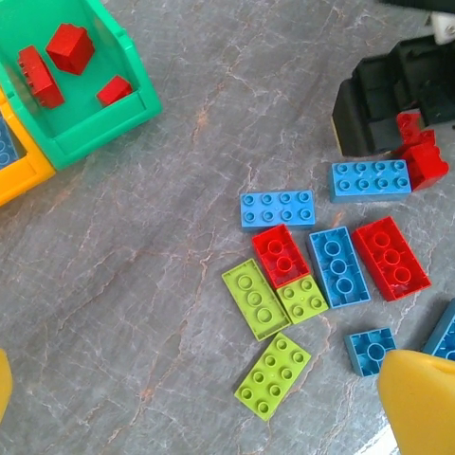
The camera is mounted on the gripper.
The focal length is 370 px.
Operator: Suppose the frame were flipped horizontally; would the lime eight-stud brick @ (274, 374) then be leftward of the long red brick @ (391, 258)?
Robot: no
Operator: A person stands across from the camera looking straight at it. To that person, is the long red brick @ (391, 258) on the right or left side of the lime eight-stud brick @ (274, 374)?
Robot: left
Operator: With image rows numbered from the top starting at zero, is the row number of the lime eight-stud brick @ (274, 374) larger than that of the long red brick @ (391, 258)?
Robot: yes
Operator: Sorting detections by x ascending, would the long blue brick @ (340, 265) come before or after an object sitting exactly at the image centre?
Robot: after
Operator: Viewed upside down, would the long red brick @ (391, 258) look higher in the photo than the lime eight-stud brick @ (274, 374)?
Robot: no
